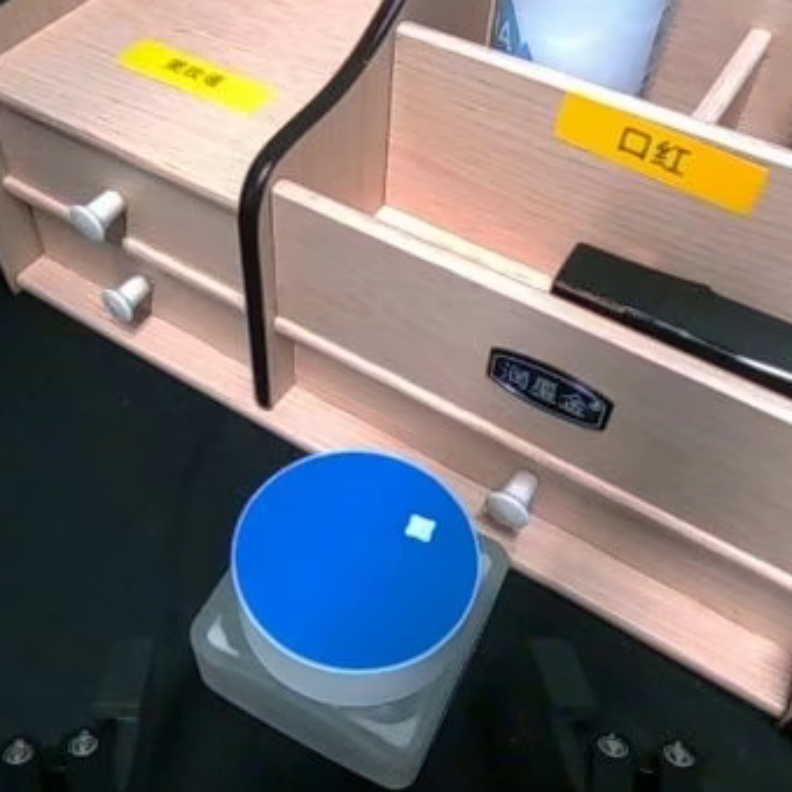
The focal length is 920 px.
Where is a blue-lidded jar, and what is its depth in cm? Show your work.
Position in the image: (351, 571)
Edges: (229, 549), (468, 656)
Size in the image = √((468 − 229)² + (656 − 549)²) = 262 px
Physical size ≈ 5.7 cm
Distance from the camera = focal length × physical size / size in the image = 920 × 5.7 / 262 = 20.0 cm
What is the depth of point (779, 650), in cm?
23.0
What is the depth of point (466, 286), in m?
0.203
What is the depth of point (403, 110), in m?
0.255
